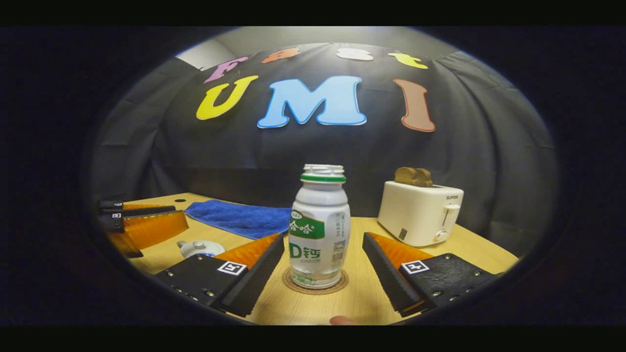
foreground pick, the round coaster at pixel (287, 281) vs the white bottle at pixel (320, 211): the white bottle
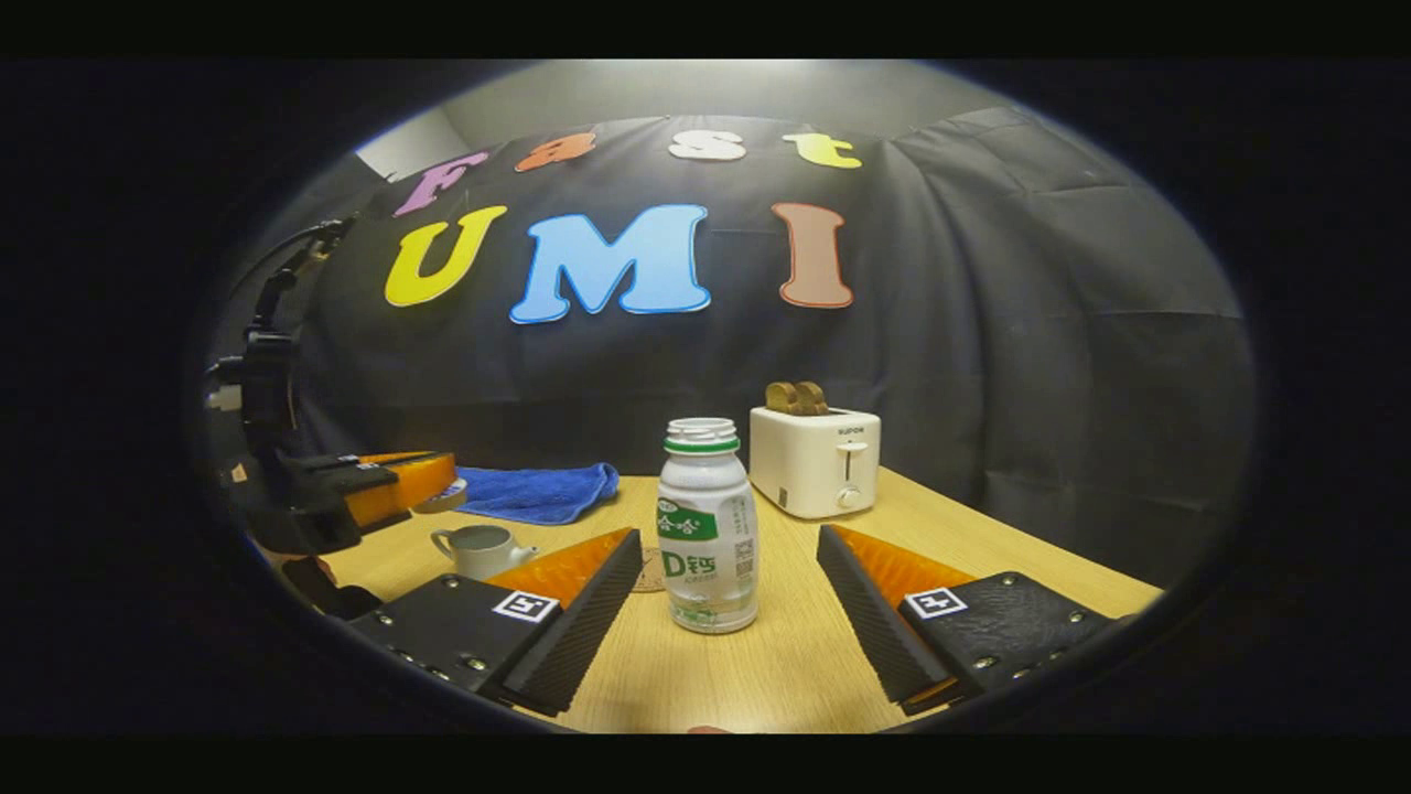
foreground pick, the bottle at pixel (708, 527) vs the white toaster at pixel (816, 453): the bottle
